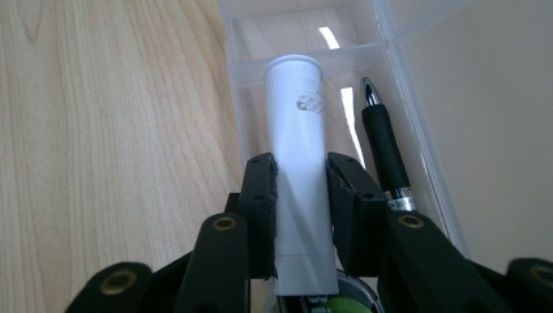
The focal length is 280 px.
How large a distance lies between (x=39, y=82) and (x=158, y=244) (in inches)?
4.05

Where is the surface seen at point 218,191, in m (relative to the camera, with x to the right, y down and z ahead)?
(-0.026, 0.016, 0.128)

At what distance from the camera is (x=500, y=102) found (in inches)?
5.57

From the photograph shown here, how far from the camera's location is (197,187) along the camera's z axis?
0.422 ft

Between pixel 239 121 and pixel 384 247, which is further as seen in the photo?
pixel 239 121

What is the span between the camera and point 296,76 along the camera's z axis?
89 millimetres

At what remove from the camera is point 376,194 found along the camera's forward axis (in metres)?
0.07

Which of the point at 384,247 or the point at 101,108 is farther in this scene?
the point at 101,108

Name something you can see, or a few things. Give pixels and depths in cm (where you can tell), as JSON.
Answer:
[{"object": "white tube", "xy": [299, 150], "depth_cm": 8.5}, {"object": "clear box", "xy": [418, 124]}]

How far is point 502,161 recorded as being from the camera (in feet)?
0.44

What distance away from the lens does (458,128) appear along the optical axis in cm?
13.8

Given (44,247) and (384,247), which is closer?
(384,247)

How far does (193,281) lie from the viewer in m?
0.05

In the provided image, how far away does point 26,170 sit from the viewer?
0.13m

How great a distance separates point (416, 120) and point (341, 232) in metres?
0.08

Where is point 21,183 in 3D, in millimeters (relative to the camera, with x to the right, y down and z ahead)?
(-116, 12, 128)
